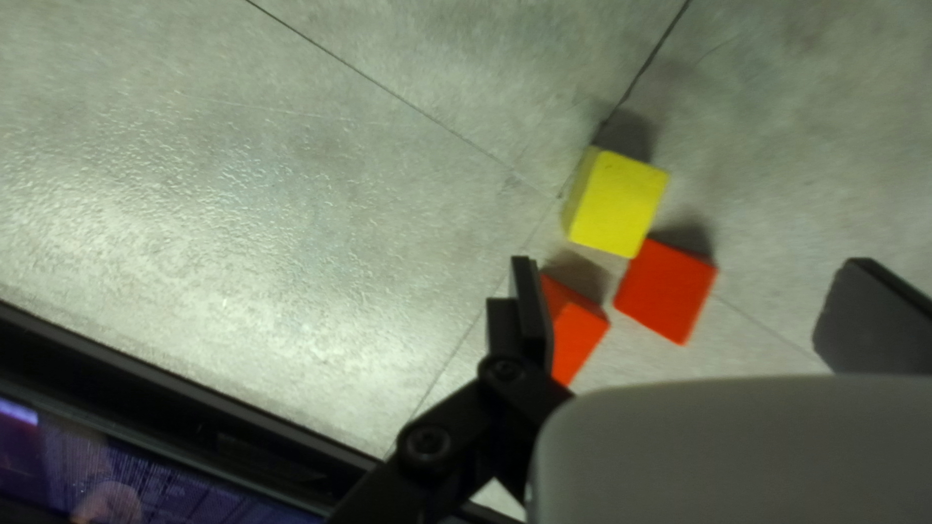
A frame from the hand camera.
[request] So how far away from us is the yellow cube at pixel (x=620, y=206) in this picture? I need it in centimeters. No need to be exact. Just the number.
[reply] 22
[request] Hey, how wide's the red cube at pixel (x=667, y=290)? I need it in centimeters. No need to be exact. Just the number.
[reply] 4
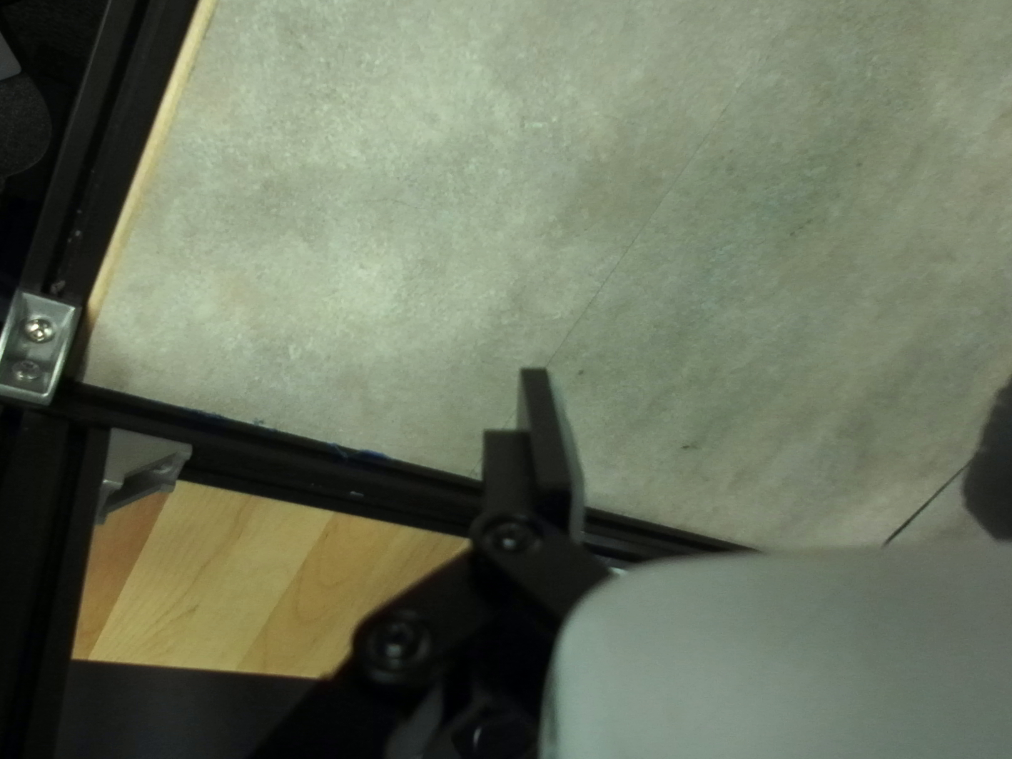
[request] So how far away from us is the shiny screwed-on bracket in this picture? I need it in centimeters. No need to be exact. Just the number.
[reply] 25
